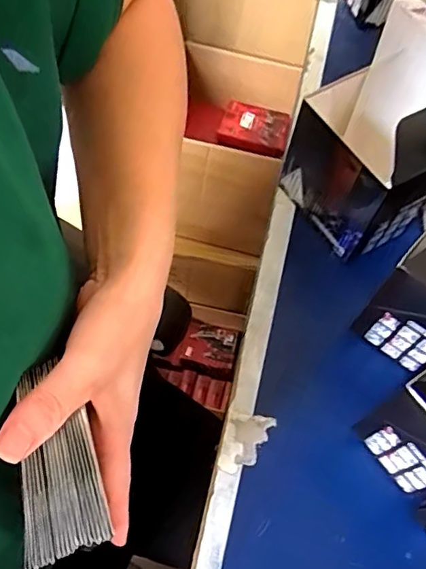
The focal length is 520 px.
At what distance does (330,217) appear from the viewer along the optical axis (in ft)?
1.539

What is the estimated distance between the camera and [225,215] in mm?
877

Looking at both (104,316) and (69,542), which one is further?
(104,316)

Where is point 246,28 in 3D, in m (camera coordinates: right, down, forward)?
(0.041, -0.369, 0.868)

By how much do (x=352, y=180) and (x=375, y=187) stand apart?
0.023 meters

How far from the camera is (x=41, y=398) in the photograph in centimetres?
22.8

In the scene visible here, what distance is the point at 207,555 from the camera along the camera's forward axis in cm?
33.5

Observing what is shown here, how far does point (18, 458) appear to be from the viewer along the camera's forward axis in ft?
0.704

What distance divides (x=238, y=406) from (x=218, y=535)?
9.8cm

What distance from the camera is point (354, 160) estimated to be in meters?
0.418

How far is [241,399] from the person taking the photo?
403mm

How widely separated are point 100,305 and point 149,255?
0.042 metres

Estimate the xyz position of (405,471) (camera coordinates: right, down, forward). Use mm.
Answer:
(132, 134, 360)

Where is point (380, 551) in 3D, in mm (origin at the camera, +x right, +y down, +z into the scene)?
(118, 194, 357)

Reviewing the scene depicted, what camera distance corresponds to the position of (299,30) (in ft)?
2.786

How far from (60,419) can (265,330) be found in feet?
0.745

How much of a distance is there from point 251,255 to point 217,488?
1.954 ft

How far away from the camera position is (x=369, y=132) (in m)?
0.488

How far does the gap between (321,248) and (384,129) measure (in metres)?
0.105
